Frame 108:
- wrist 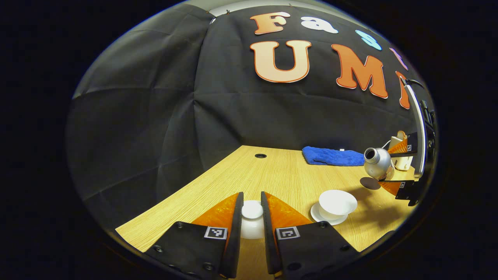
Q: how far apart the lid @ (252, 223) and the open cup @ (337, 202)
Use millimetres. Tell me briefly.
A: About 178 millimeters.
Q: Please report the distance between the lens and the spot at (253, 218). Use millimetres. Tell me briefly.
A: 94 millimeters or so.
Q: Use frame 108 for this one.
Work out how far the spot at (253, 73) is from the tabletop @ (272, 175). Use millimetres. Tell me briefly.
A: About 552 millimeters apart.
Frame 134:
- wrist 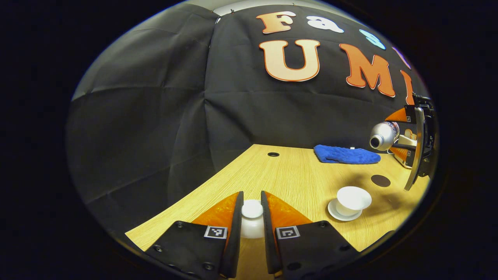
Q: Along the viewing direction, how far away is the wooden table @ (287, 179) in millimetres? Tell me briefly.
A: Maybe 353 millimeters.
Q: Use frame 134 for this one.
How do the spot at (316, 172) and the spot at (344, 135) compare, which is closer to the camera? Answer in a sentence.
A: The spot at (316, 172) is nearer.
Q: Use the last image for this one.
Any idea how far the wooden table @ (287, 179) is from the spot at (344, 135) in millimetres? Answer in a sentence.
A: I'd say 456 millimeters.
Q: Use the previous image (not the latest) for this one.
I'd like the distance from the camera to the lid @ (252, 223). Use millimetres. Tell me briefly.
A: 89 millimeters from the camera.
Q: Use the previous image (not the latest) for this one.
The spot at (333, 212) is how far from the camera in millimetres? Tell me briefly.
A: About 141 millimeters from the camera.
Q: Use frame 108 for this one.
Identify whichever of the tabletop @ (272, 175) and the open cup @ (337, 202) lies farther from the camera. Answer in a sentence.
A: The tabletop is deeper.
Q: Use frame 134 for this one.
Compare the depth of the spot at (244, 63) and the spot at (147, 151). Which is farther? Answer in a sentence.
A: The spot at (244, 63) is farther.
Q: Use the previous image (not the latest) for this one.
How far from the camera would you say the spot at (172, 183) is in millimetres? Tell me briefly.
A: Roughly 467 millimeters from the viewpoint.
